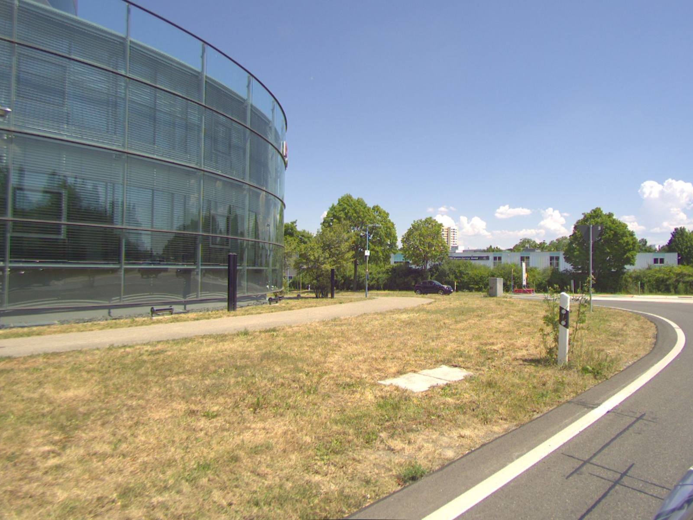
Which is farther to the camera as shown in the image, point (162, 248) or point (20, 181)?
point (162, 248)

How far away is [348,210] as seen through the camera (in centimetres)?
6065

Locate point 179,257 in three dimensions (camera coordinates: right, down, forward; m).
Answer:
(-5.66, -0.08, 14.78)

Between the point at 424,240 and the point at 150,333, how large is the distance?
6773 cm

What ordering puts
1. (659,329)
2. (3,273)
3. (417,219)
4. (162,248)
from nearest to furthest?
(659,329) → (3,273) → (162,248) → (417,219)

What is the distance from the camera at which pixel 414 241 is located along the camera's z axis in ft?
232

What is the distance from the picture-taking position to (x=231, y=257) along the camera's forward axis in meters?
14.5

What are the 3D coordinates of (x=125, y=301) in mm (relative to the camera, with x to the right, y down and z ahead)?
(-6467, 1160, 12828)

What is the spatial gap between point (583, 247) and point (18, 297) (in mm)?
61433

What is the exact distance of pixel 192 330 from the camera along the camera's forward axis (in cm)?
959

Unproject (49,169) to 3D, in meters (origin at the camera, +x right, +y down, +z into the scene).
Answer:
(-8.23, -2.41, 12.12)

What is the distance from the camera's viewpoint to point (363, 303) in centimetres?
1690

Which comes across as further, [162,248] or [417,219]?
[417,219]

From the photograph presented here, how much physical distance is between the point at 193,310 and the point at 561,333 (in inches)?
455

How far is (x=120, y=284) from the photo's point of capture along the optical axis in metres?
13.4

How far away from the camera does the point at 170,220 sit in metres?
14.9

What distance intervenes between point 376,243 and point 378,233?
1.49 m

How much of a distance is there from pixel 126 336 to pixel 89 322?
3107 millimetres

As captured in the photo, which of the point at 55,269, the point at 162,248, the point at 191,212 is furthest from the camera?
the point at 191,212

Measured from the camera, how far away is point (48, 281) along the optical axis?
12189mm

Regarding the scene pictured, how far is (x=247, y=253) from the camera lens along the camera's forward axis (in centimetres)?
1736

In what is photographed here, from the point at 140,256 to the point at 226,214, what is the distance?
404cm
